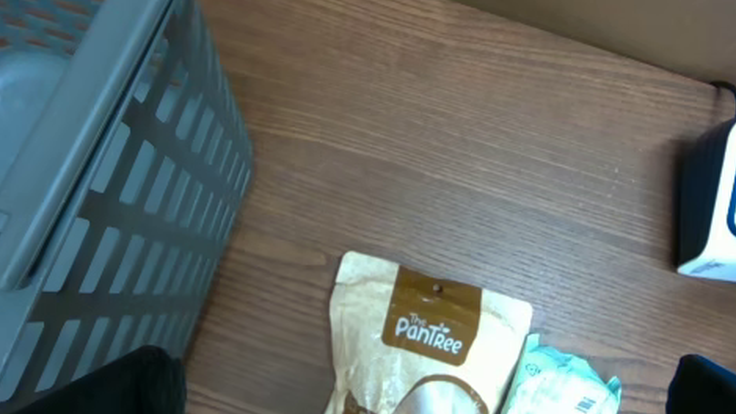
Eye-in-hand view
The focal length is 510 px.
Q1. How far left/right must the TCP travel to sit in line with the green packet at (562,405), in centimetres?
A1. 10.3 centimetres to the right.

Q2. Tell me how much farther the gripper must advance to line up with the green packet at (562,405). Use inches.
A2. 7.8 inches.

